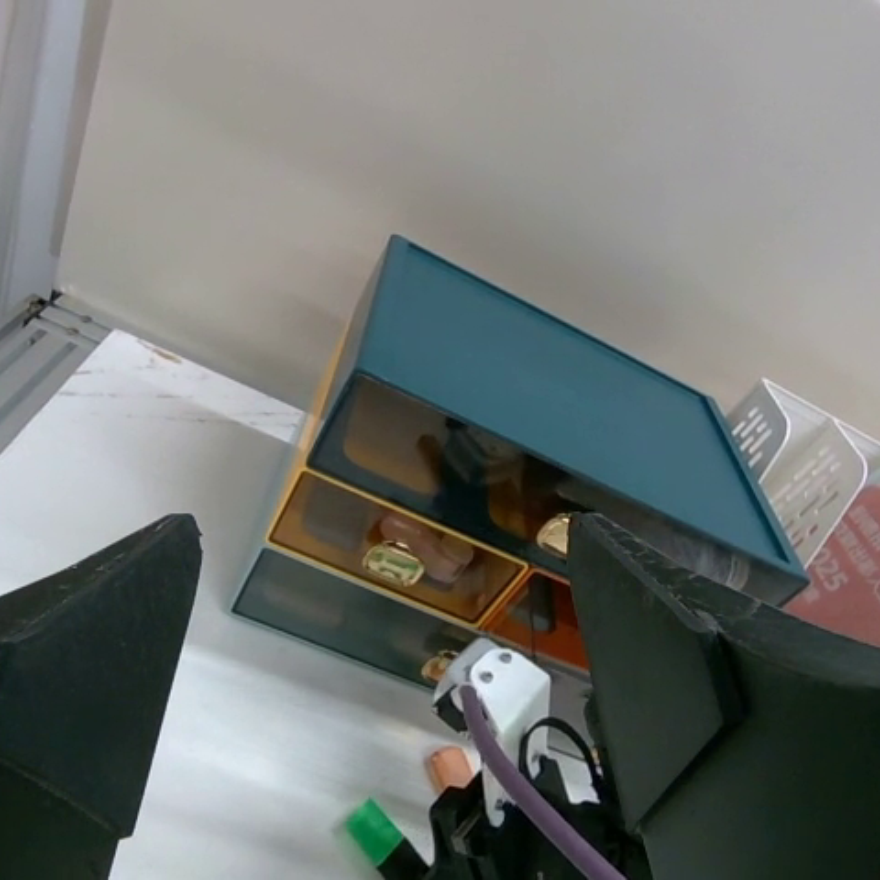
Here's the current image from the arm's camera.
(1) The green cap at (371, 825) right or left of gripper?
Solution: left
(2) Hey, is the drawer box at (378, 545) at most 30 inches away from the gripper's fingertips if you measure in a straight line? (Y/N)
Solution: Y
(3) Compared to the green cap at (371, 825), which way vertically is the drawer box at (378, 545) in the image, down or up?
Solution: up
